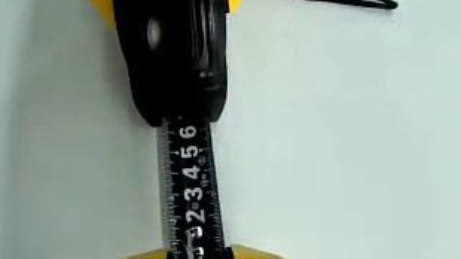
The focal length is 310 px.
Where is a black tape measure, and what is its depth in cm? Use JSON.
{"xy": [192, 204], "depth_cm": 12.9}
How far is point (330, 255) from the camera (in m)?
0.126
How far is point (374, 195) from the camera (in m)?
0.138
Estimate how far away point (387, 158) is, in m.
0.147
